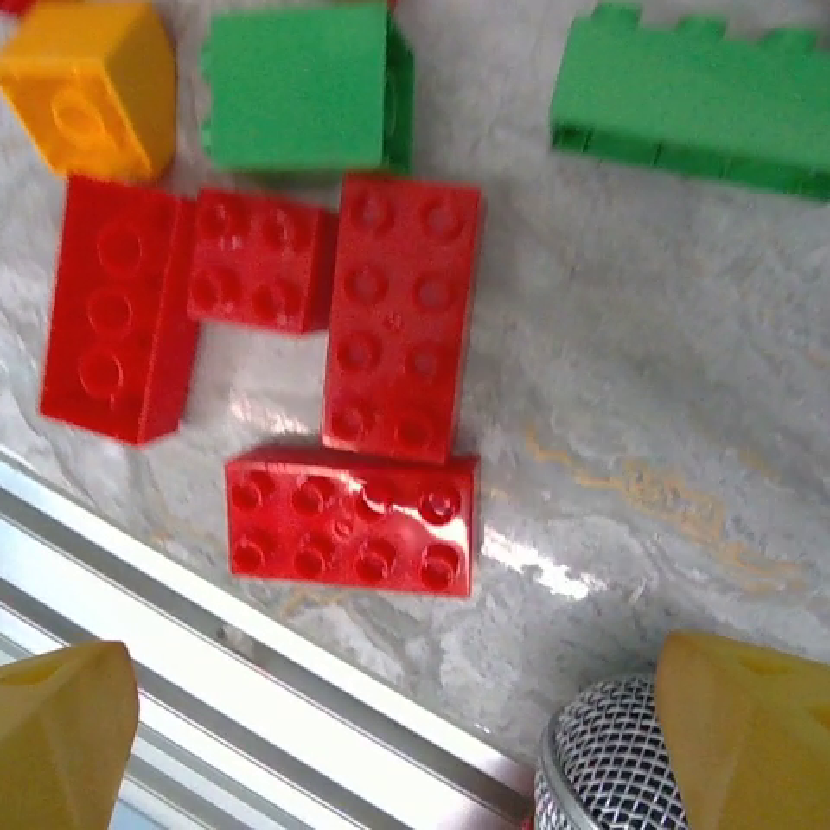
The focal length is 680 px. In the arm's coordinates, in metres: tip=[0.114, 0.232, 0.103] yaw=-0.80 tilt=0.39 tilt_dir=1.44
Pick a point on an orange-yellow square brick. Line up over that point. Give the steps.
Orange-yellow square brick: at (85, 73)
Where the gripper would land: (468, 525)
Offset right in the image ≈ -0.084 m
Offset up in the image ≈ 0.105 m
Image right, in the arm's axes = (cos(yaw), sin(yaw)) = (cos(-0.80), sin(-0.80)) = (0.697, -0.717)
Image up, in the arm's axes = (-sin(yaw), cos(yaw)) = (0.717, 0.697)
Move = offset right × image right + offset up × image up = -0.084 × (0.697, -0.717) + 0.105 × (0.717, 0.697) = (0.017, 0.133) m
New position = tip + move = (0.114, 0.232) + (0.017, 0.133) = (0.131, 0.365) m
Distance to move = √(0.017² + 0.133²) = 0.134 m
Lined up before the move (within 0.02 m)? 0.134 ≥ 0.02, so no
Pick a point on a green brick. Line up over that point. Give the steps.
Green brick: at (312, 85)
Where the gripper would land: (468, 525)
Offset right in the image ≈ -0.030 m
Offset up in the image ≈ 0.097 m
Image right, in the arm's axes = (cos(yaw), sin(yaw)) = (cos(-0.80), sin(-0.80)) = (0.697, -0.717)
Image up, in the arm's axes = (-sin(yaw), cos(yaw)) = (0.717, 0.697)
Move = offset right × image right + offset up × image up = -0.030 × (0.697, -0.717) + 0.097 × (0.717, 0.697) = (0.049, 0.089) m
New position = tip + move = (0.114, 0.232) + (0.049, 0.089) = (0.163, 0.321) m
Distance to move = √(0.049² + 0.089²) = 0.102 m
Lined up before the move (within 0.02 m)? 0.102 ≥ 0.02, so no
